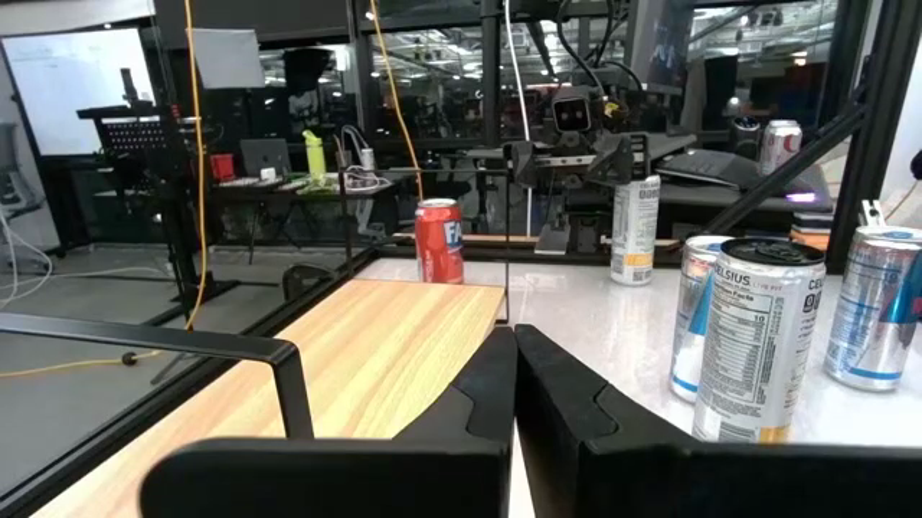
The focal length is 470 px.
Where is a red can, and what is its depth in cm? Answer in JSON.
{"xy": [440, 261], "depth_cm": 65.3}
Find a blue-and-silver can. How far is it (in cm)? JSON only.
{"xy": [702, 246], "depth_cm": 37.2}
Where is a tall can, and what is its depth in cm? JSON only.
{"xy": [770, 272], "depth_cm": 25.5}
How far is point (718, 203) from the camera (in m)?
0.904
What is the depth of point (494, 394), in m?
0.070
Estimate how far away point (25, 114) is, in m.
3.448
